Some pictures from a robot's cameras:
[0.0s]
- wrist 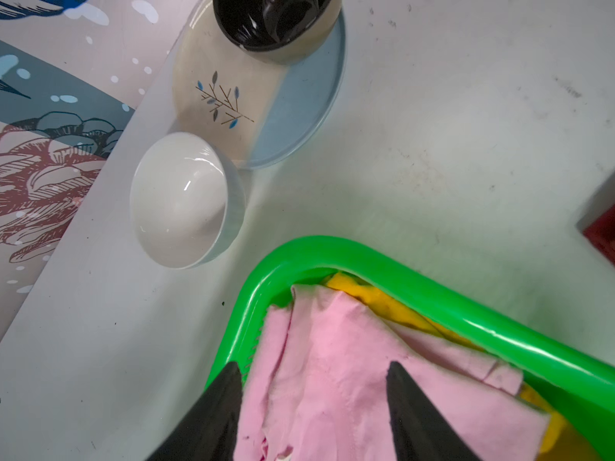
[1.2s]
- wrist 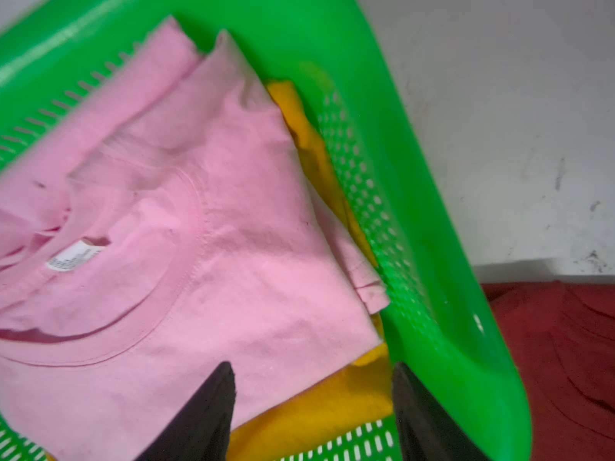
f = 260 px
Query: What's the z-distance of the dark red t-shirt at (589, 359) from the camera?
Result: 0.185 m
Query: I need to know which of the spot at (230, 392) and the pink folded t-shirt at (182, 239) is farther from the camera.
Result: the pink folded t-shirt at (182, 239)
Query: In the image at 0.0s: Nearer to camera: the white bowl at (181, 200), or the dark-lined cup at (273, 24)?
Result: the dark-lined cup
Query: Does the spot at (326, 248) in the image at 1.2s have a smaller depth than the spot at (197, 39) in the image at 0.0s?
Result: yep
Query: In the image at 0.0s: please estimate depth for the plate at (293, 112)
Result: 0.265 m
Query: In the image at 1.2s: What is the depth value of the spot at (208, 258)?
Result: 0.156 m
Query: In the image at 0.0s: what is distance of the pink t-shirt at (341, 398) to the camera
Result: 0.203 m
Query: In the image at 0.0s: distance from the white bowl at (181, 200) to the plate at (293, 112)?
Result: 0.155 m
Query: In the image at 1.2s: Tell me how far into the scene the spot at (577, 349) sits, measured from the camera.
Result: 0.185 m
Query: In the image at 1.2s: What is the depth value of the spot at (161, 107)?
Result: 0.135 m
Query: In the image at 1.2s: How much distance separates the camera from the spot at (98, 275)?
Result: 0.169 m
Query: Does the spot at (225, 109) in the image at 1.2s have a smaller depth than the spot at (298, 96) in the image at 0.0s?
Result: yep
